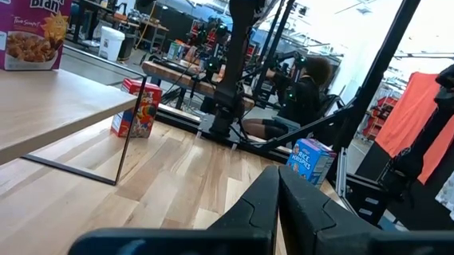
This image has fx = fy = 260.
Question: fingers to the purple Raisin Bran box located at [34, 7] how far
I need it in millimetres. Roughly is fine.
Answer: 338 mm

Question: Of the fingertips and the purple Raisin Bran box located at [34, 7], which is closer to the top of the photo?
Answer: the purple Raisin Bran box located at [34, 7]

